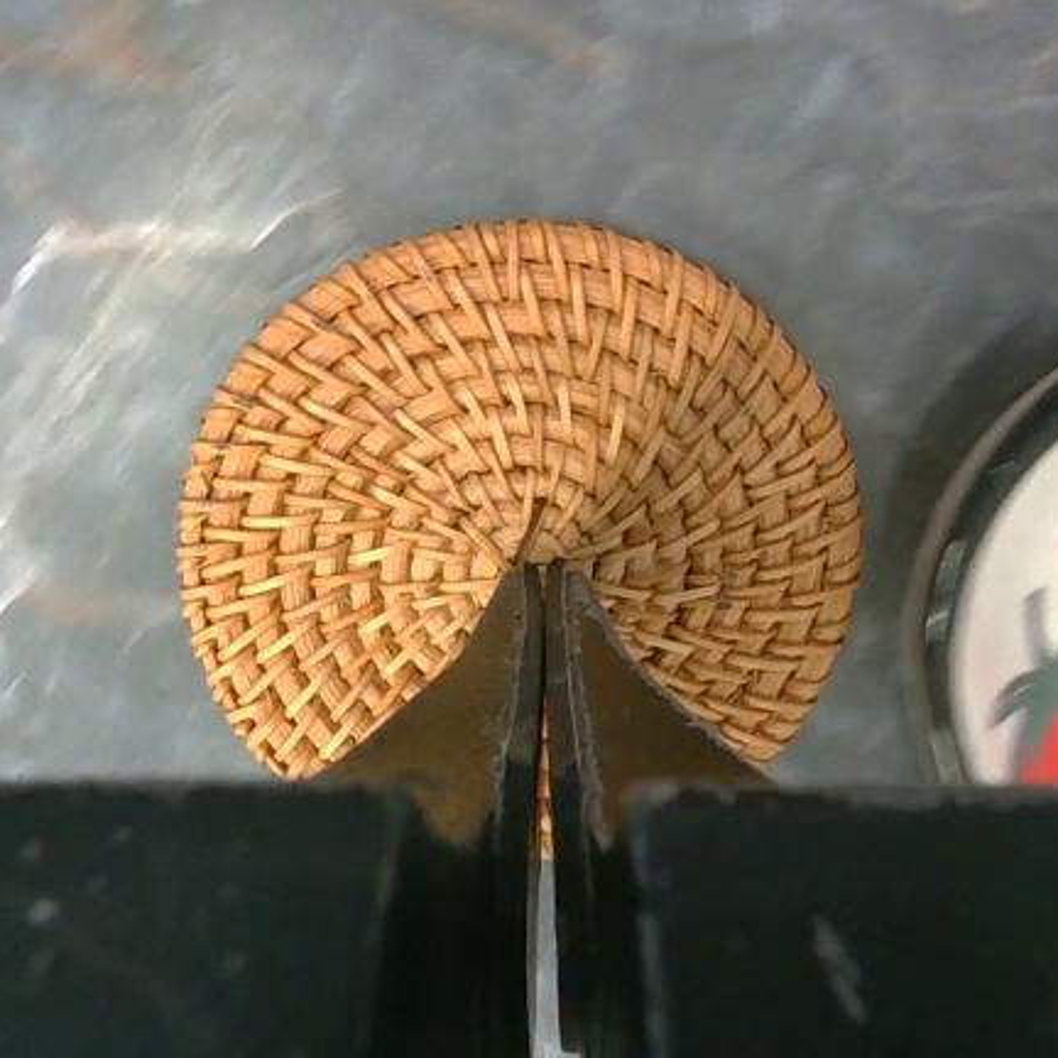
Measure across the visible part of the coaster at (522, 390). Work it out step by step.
True span ≈ 9.8 cm
Edges: (182, 506), (855, 485)
Span in pixels = √((855 - 182)² + (506 - 485)²) = 673 px
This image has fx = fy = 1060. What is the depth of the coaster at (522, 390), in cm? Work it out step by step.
Depth = focal length · true span / span in pixels = 1060 · 9.8 / 673 = 15.4 cm
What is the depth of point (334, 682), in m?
0.153
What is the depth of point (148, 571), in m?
0.158
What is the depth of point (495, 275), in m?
0.148
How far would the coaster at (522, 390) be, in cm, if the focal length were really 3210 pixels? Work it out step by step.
Depth = focal length · true span / span in pixels = 3210 · 9.8 / 673 = 46.7 cm
